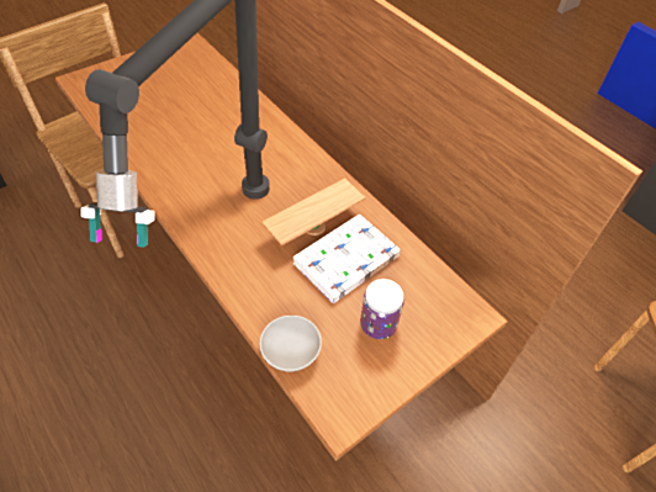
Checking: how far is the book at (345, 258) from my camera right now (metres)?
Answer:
1.38 m
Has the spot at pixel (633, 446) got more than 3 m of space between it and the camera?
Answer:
Nope
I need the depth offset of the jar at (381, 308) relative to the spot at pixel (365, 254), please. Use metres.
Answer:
-0.21 m
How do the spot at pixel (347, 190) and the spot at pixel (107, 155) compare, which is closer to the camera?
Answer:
The spot at pixel (107, 155)
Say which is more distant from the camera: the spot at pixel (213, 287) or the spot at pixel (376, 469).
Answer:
The spot at pixel (376, 469)
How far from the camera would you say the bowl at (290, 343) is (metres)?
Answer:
1.26 m
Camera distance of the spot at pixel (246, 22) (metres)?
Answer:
1.15 m
